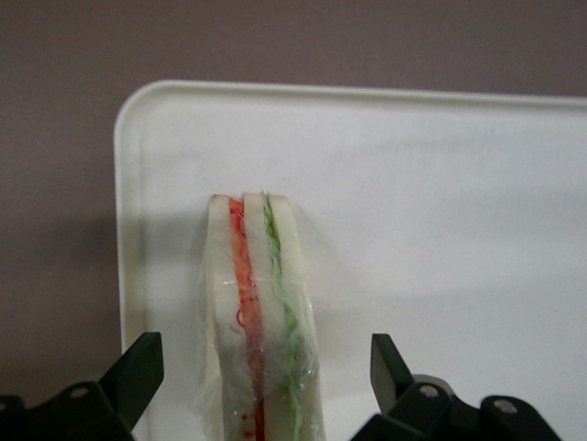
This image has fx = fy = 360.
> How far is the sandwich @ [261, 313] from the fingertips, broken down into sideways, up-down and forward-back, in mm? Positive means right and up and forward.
-2, 17, -9
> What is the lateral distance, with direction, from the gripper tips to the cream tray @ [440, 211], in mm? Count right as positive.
107
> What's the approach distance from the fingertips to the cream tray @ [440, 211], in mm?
76
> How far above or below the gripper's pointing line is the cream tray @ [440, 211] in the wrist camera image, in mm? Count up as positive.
49
